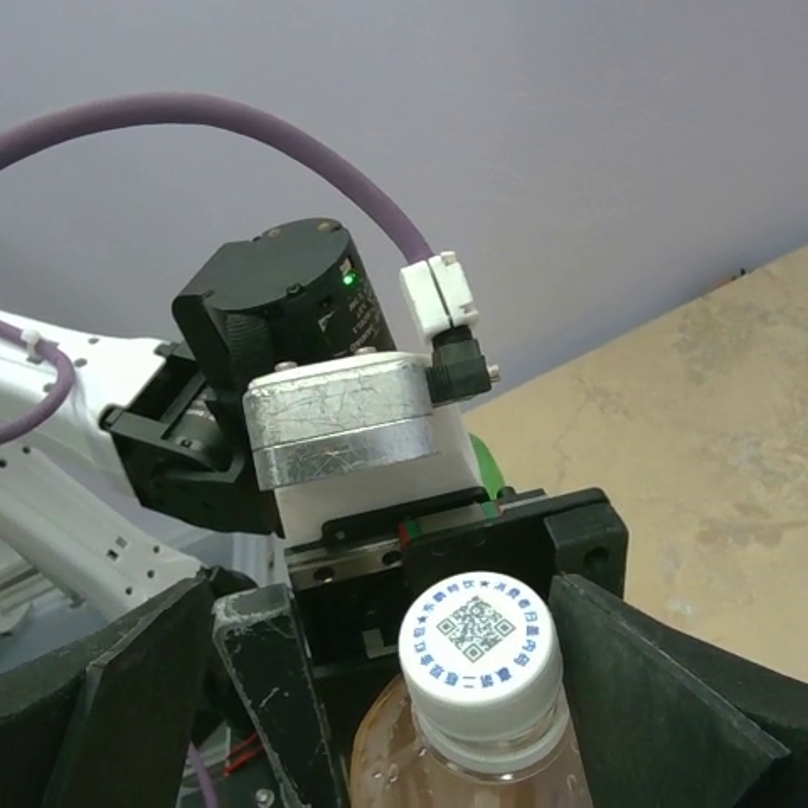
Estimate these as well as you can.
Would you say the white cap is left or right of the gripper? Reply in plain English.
Confirmed: right.

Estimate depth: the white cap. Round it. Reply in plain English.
The depth is 13 centimetres.

